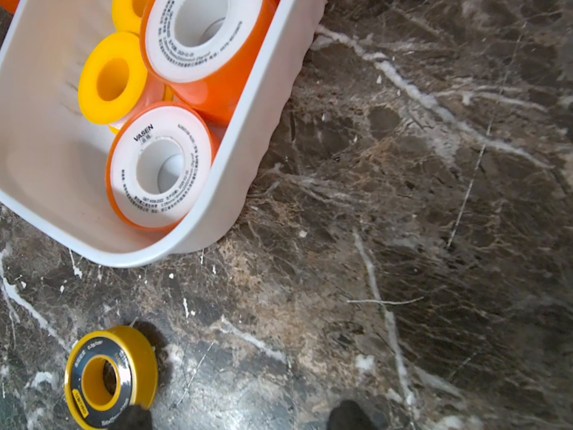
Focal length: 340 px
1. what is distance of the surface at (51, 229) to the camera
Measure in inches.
5.9 inches.
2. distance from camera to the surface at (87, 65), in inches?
8.4 inches.
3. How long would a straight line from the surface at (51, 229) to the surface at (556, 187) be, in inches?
9.2 inches.
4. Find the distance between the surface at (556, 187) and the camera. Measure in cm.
17.3 centimeters.
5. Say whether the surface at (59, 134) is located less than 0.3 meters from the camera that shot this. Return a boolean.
True
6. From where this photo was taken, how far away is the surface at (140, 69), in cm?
20.0 centimeters.
